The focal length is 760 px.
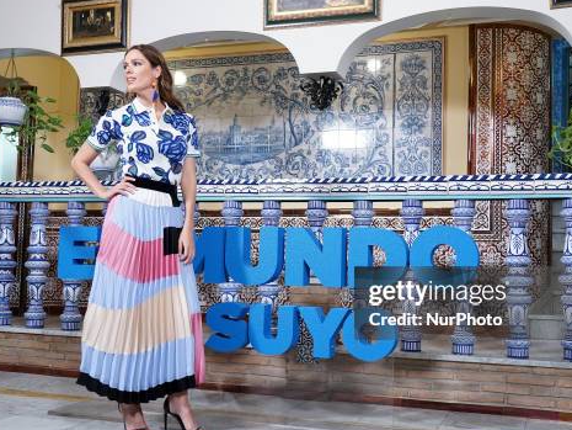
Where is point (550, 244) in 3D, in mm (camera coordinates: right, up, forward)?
(2935, -328, 8449)

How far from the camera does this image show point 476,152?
26.3 ft

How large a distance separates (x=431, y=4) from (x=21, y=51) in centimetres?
345

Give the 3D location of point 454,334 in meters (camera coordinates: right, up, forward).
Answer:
(0.97, -0.69, 4.38)

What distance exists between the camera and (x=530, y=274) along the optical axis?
4208 millimetres

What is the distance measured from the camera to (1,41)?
6.31 m

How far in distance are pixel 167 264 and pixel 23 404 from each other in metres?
1.46

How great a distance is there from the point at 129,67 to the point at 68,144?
3661mm

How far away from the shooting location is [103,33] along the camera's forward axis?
598 centimetres

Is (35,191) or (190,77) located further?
(190,77)

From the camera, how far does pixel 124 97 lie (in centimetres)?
915

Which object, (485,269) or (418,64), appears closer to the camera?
(485,269)

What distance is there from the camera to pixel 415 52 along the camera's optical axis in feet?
27.3

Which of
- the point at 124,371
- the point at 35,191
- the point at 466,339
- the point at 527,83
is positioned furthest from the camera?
the point at 527,83

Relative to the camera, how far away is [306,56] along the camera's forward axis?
544cm

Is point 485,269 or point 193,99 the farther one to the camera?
point 193,99

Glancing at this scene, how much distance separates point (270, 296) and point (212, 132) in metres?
4.57

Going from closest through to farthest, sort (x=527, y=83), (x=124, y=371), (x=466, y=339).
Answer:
1. (x=124, y=371)
2. (x=466, y=339)
3. (x=527, y=83)

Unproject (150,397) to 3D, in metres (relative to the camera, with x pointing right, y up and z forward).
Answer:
(-0.65, -0.87, 3.64)

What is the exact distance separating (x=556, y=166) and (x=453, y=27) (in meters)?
2.18

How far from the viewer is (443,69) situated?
323 inches

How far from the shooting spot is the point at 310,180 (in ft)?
15.8

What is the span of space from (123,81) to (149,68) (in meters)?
2.53
